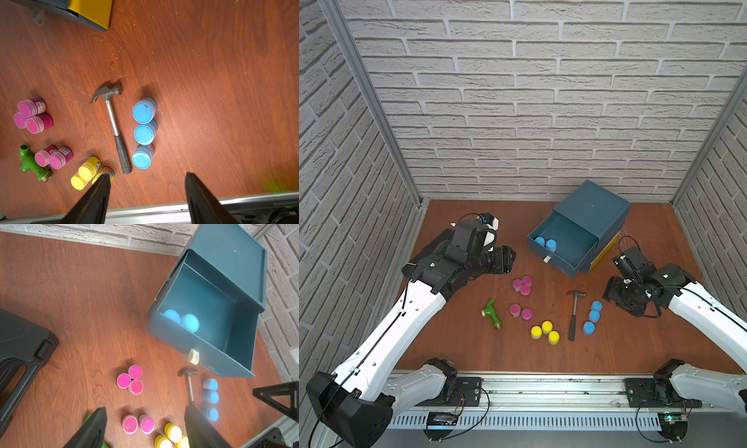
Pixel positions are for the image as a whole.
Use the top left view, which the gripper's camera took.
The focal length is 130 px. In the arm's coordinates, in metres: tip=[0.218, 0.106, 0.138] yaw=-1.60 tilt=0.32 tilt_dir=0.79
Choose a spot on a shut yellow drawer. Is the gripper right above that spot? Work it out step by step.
Shut yellow drawer: pixel (91, 11)
Where the gripper would land: (166, 122)
Gap right in the image ≈ -0.091 m
Gap up in the image ≈ 0.142 m
Image right, in the arm's axes = (cos(yaw), sin(yaw)) = (cos(-1.60), sin(-1.60)) = (-0.029, -1.000)
Image up, in the arm's axes = (-sin(yaw), cos(yaw)) = (1.000, -0.029)
Move = gap right × image right + gap up × image up = -0.091 × (-0.029, -1.000) + 0.142 × (1.000, -0.029) = (0.145, 0.087) m
Target = tip + move = (0.218, 0.106) + (0.145, 0.087) = (0.363, 0.193) m
Length of the move = √(0.145² + 0.087²) = 0.169 m
Lined up (within 0.02 m)? 0.169 ≥ 0.02, so no
